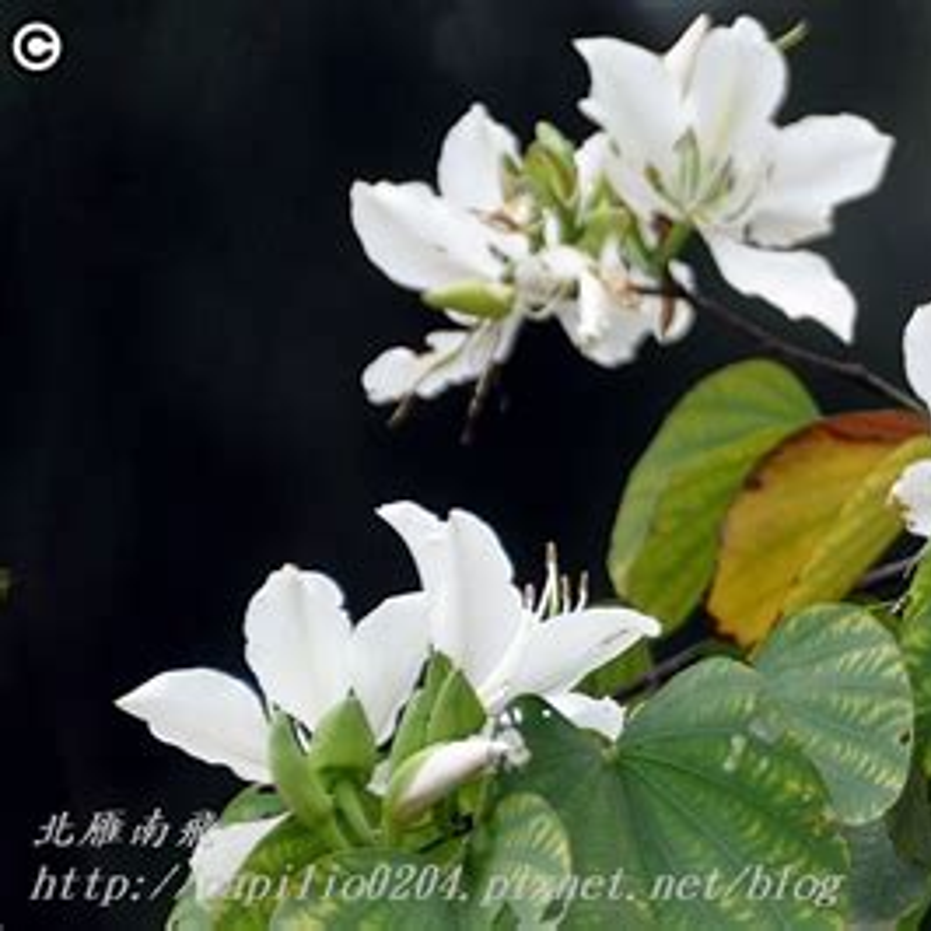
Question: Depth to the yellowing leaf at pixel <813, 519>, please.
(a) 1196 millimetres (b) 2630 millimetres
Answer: a

